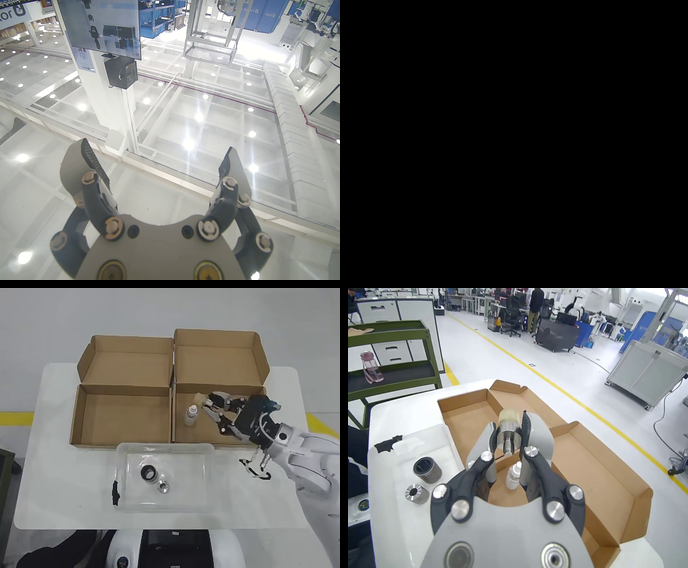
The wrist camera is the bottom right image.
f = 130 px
Prompt: Distance of the green cart at (393,339) from the lens, in cm? Number only.
Response: 65.4

Prompt: Is the spot at pixel (465,313) set back farther from the camera than the spot at pixel (571,321)? Return a boolean.
Response: True

Prompt: How far back is the spot at pixel (528,379) relative to the spot at pixel (478,504), as seen by the camera, in cm? Number only.
Response: 184.2

Prompt: What distance separates the spot at pixel (478,504) from the green cart at (393,339), in cm? Number only.
Response: 101.4

Prompt: When you look at this photo, can you tell me which of the two, the spot at pixel (651,396) or the spot at pixel (399,447), is positioned farther away from the camera that took it?
Response: spot at pixel (651,396)

Prompt: What's the depth to the spot at pixel (639,483), in cm? Number only.
Response: 37.2

